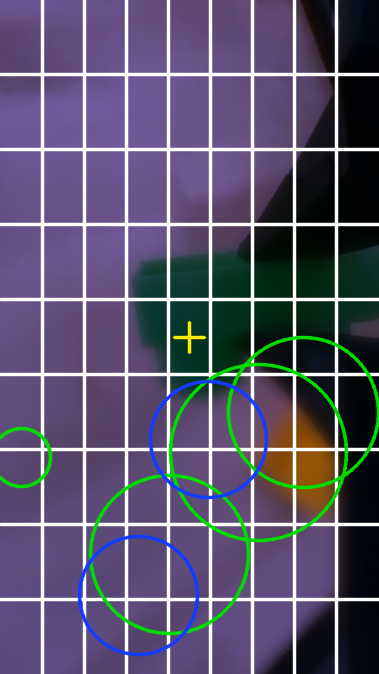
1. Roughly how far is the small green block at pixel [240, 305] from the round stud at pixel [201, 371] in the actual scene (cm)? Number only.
2.2
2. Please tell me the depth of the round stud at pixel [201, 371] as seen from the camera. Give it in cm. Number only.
10.6
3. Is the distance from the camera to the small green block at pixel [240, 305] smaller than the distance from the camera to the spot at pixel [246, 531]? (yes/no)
Yes.
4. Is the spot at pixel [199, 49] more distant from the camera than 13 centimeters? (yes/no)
Yes.
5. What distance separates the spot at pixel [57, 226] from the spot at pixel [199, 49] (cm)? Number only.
18.4
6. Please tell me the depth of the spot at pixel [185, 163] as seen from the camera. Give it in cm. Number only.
28.2
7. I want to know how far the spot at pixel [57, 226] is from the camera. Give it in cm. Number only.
24.1
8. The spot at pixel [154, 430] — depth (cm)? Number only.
25.9
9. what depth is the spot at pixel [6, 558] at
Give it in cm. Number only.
21.8
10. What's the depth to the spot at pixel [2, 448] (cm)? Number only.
22.1
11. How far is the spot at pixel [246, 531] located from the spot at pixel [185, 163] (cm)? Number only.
27.3
